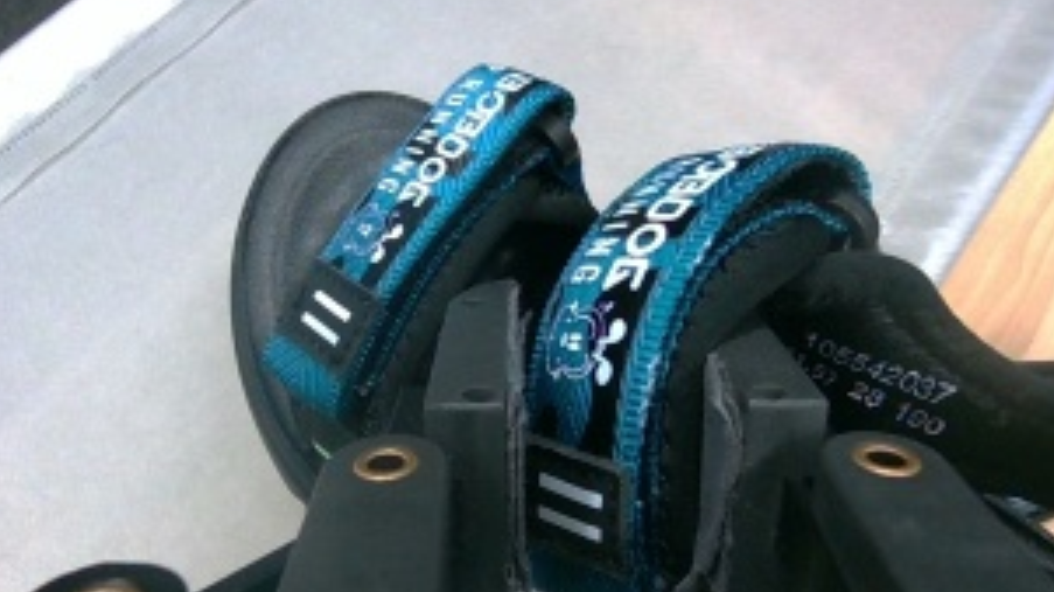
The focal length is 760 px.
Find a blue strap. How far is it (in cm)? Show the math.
Position in the image: (477, 145)
Opposite edges: (279, 375), (561, 93)
Size in pixels = sqrt((561 - 279)^2 + (375 - 93)^2) = 399 px
Real size ≈ 7.1 cm
Depth = focal length * real size / size in pixels = 760 * 7.1 / 399 = 13.5 cm
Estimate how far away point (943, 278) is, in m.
0.206
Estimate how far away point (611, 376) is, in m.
0.094
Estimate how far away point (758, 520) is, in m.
0.088
